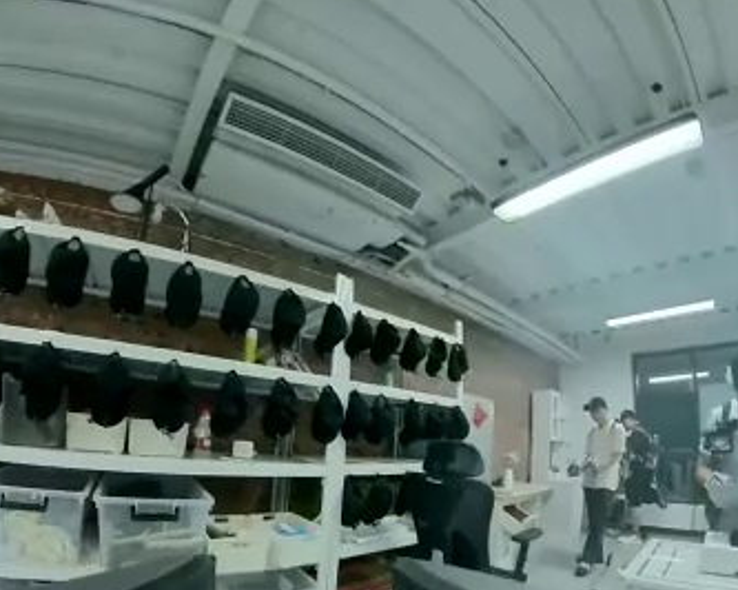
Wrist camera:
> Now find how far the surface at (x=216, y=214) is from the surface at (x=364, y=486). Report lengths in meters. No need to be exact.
1.8 m
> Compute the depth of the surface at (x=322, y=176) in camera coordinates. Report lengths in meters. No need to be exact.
2.0 m
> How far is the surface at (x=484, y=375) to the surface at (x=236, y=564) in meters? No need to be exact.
3.2 m
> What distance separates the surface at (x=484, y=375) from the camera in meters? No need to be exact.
3.6 m
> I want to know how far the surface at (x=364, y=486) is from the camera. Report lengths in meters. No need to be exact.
1.4 m
